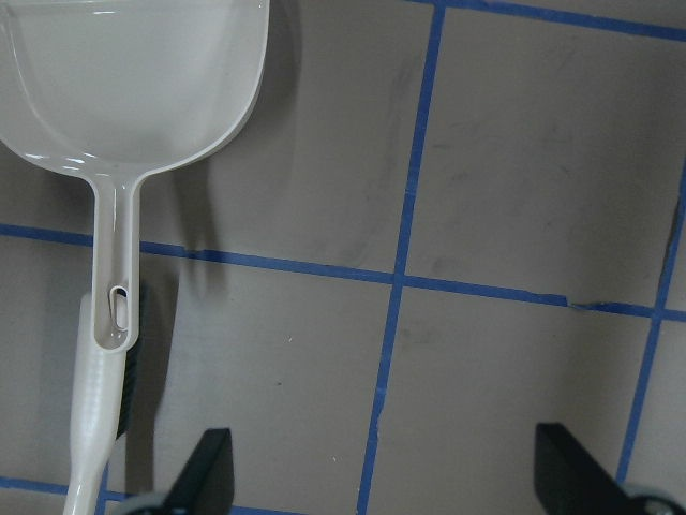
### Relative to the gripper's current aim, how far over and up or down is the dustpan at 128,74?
For a straight-on approach to the dustpan at 128,74, shift the end effector 7.7 inches to the left and 7.3 inches up.

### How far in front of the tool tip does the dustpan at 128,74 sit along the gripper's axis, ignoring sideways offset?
For the fingertips to be even with the dustpan at 128,74, the arm must advance 10.8 inches.

